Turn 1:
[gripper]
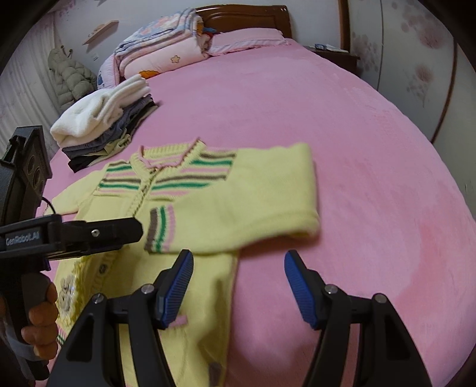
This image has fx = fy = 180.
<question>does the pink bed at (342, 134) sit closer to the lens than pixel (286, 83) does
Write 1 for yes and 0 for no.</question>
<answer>1</answer>
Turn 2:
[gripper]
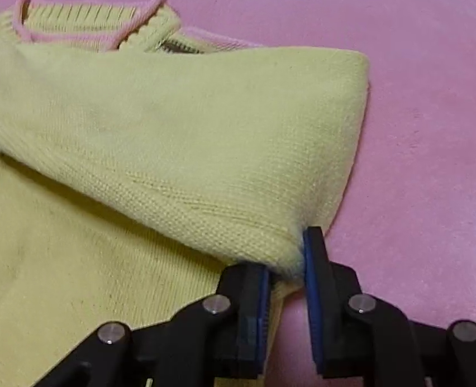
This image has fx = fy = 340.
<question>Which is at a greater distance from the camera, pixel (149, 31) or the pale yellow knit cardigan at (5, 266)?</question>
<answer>pixel (149, 31)</answer>
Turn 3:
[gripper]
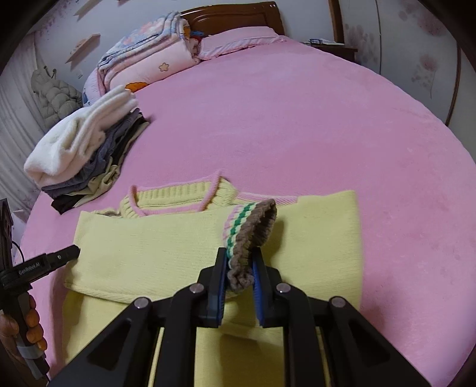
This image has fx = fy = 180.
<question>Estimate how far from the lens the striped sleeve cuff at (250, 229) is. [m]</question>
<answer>0.110</answer>
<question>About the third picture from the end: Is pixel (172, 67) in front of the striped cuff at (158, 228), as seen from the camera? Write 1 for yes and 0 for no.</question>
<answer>0</answer>
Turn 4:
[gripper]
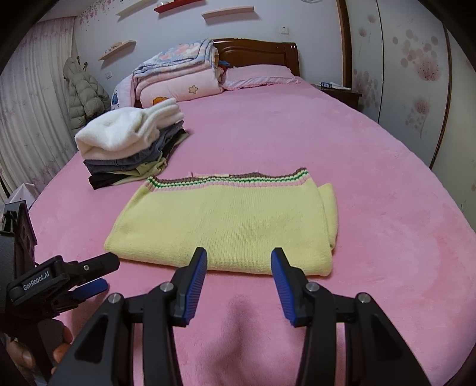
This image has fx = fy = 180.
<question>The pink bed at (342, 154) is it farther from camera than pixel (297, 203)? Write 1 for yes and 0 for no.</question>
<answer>1</answer>
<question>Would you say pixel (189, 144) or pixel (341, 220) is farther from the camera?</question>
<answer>pixel (189, 144)</answer>
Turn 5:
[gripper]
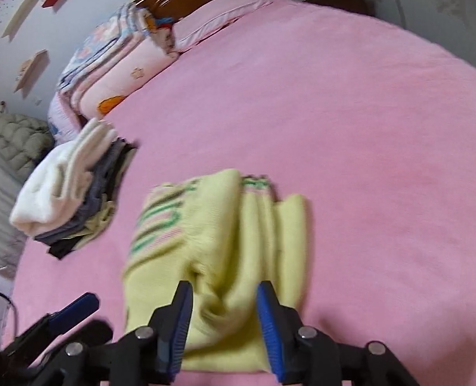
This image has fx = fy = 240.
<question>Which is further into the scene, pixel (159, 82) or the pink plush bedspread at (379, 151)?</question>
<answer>pixel (159, 82)</answer>
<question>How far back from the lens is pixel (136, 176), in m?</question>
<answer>0.463</answer>
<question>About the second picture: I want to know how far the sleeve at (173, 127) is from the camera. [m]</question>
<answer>0.138</answer>
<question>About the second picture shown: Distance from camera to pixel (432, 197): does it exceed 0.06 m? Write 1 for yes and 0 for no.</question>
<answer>1</answer>
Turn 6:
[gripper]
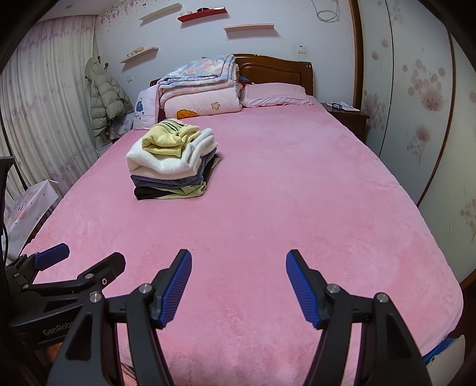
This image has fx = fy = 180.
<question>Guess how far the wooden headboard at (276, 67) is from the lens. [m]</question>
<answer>1.394</answer>
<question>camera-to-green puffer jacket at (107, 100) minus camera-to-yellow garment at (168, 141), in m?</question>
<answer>0.750</answer>
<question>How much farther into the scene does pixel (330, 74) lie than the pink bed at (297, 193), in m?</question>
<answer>0.879</answer>
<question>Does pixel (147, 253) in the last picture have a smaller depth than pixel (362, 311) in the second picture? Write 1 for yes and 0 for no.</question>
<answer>0</answer>
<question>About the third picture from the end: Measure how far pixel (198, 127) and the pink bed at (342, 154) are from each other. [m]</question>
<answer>0.493</answer>
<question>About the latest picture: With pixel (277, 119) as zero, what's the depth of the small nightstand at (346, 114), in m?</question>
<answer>0.266</answer>
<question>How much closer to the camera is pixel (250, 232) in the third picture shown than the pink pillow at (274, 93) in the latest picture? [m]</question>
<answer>1.255</answer>
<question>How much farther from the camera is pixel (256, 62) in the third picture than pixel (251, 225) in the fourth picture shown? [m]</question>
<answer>0.317</answer>
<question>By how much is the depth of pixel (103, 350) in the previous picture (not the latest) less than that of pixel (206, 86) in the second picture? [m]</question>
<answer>0.097</answer>
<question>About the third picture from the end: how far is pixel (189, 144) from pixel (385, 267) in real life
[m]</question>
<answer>0.542</answer>
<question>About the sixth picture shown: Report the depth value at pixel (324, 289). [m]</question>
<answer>0.076</answer>
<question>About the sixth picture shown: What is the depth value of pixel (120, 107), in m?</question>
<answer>1.437</answer>
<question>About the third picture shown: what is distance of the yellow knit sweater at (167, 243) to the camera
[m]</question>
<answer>0.158</answer>
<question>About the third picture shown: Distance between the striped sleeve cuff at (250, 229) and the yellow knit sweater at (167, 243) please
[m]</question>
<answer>0.091</answer>
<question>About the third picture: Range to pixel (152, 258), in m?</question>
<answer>0.153</answer>
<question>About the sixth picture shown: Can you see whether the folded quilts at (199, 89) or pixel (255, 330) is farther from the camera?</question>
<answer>folded quilts at (199, 89)</answer>
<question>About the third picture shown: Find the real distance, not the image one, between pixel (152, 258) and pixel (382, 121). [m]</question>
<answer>0.367</answer>
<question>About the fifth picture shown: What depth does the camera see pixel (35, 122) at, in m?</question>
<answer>1.444</answer>
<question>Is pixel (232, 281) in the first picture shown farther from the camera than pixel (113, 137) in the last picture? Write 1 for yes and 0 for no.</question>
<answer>0</answer>
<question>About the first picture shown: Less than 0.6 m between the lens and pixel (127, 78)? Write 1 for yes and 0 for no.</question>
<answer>0</answer>
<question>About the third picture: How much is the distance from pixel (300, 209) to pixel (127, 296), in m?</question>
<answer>0.176</answer>
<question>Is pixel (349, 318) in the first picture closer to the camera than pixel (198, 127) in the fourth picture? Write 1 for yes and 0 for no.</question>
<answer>1</answer>
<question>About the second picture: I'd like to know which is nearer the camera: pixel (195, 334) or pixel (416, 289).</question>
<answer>pixel (195, 334)</answer>
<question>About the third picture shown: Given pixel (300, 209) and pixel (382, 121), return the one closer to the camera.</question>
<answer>pixel (300, 209)</answer>
